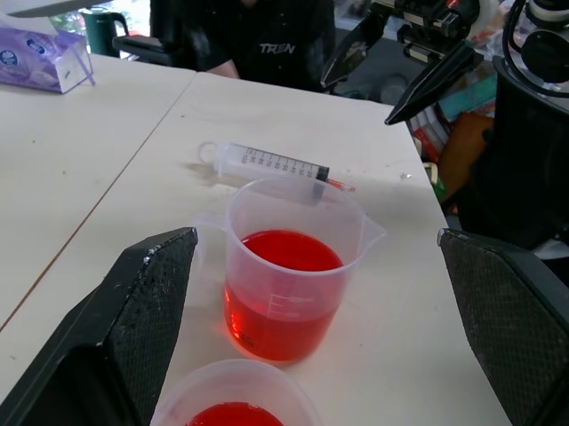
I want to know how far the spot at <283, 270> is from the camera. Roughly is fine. Maybe 19 centimeters.
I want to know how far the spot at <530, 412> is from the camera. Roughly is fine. Maybe 6 centimeters.
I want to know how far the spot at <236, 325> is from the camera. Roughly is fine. Maybe 24 centimeters.
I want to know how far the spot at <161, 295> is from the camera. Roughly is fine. Maybe 7 centimeters.
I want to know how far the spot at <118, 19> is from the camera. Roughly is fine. Maybe 126 centimeters.
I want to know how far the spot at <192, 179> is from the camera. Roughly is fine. Maybe 39 centimeters.
